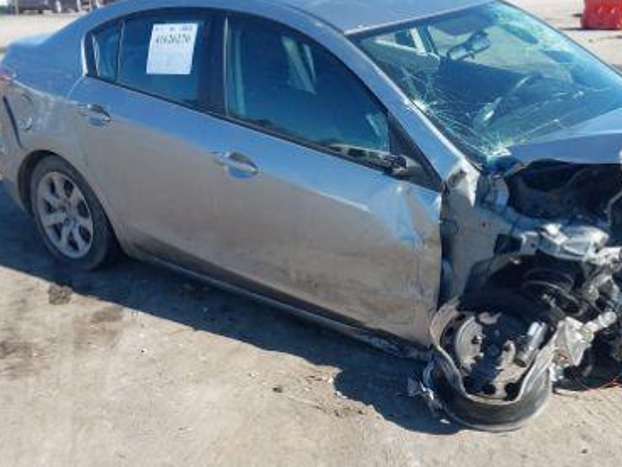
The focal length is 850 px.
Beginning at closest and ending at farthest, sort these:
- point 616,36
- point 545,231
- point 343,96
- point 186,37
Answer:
point 545,231
point 343,96
point 186,37
point 616,36

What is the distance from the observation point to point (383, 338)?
3758 millimetres

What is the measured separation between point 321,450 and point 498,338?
83 centimetres

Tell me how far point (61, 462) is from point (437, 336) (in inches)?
60.6

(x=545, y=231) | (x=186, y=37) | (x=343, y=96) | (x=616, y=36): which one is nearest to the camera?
(x=545, y=231)

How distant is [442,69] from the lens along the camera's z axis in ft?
12.8

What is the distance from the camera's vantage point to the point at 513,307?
3.23 metres

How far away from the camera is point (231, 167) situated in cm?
399

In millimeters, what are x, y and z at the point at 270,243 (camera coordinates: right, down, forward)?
(-182, 47, 3940)

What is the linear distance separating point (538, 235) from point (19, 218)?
4.50m

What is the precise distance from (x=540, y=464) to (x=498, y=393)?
317 mm

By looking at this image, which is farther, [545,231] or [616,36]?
[616,36]

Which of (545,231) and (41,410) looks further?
(41,410)

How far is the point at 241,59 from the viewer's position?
13.5 feet

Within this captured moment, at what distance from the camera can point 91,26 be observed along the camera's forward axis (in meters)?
4.94

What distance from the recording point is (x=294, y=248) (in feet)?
12.6

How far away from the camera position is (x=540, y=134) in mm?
3584

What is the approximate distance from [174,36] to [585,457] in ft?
9.30

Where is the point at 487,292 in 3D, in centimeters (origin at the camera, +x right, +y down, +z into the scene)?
(70, 23, 329)

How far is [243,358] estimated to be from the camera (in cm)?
411

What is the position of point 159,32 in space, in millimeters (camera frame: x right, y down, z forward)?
(-775, -1035, 4491)

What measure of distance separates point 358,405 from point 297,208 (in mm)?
895
